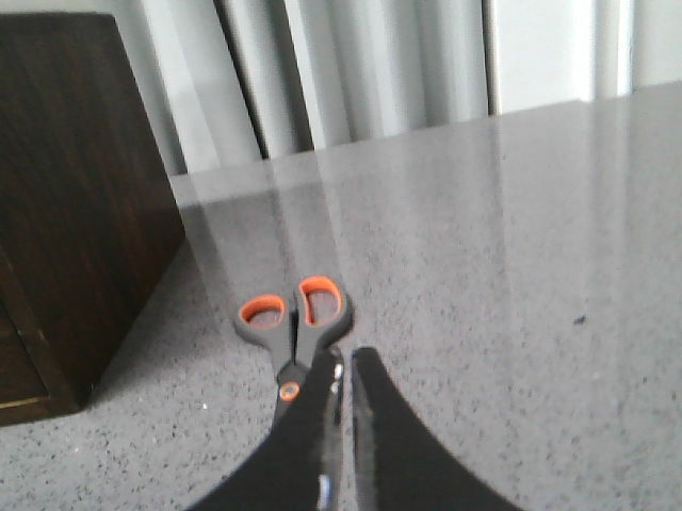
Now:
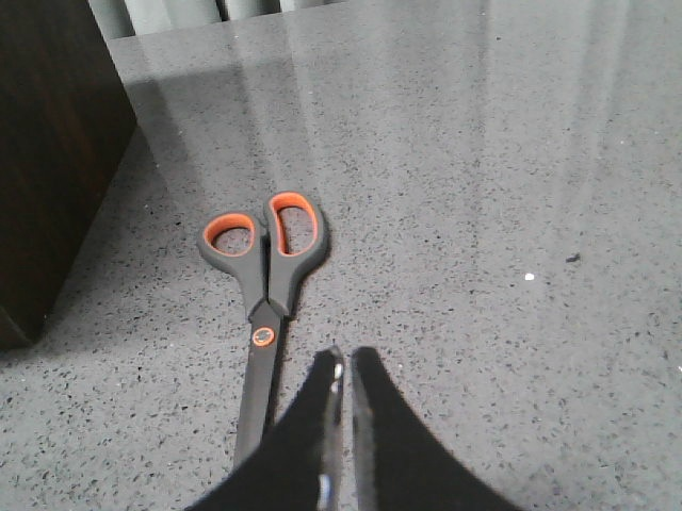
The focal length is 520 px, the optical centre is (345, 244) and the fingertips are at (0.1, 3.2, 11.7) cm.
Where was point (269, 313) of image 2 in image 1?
[295, 372]
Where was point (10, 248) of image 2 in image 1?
[72, 318]
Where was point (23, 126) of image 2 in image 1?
[95, 221]
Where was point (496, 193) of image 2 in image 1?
[506, 272]
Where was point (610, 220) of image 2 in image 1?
[614, 289]
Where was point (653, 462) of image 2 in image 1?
[667, 489]
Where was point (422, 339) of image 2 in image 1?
[439, 392]
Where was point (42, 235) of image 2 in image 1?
[99, 313]
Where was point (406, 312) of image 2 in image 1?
[424, 370]
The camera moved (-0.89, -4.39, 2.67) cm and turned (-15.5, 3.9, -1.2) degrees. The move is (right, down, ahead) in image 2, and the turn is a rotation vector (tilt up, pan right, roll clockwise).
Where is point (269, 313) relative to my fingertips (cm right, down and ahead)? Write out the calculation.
In image 1: (295, 372)
Lens distortion: small
With the camera's turn undone = (295, 372) rotated by (15.5, -3.9, 1.2) degrees = (260, 228)
Disparity in y = 228 - 313 = -85 px
Pixels from centre = 228 - 244 = -16 px
Depth = (focal length · move down - pixels from centre · move ahead) / disparity = (520 · (-4.39) - (-16) · 2.67) / (-85) = (-2282.8 - (-42.72)) / (-85) = -2240.08 / (-85) = 26.4 cm
Right of the camera = (x - centre x) · depth / focal length = (269 - 345) · 26.4 / 520 = -3.9 cm
Down from the camera = (y - centre y) · depth / focal length = (313 - 244) · 26.4 / 520 = 3.5 cm
From the fingertips = (right, down, depth) - fingertips = (-3.9, 3.5, 26.4) - (0.1, 3.2, 11.7) = (-4.0, 0.3, 14.7) cm
Between the fingers? no
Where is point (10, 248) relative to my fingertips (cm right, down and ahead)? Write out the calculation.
In image 1: (72, 318)
Lens distortion: small
With the camera's turn undone = (72, 318) rotated by (15.5, -3.9, 1.2) degrees = (25, 170)
Disparity in y = 170 - 248 = -78 px
Pixels from centre = 170 - 244 = -74 px
Depth = (focal length · move down - pixels from centre · move ahead) / disparity = (520 · (-4.39) - (-74) · 2.67) / (-78) = (-2282.8 - (-197.58)) / (-78) = -2085.22 / (-78) = 26.7 cm
Right of the camera ≈ -17.0 cm
Down from the camera ≈ 0.2 cm
From the fingertips = (right, down, depth) - fingertips = (-17.0, 0.2, 26.7) - (0.1, 3.2, 11.7) = (-17.1, -3.0, 15.0) cm
Between the fingers? no
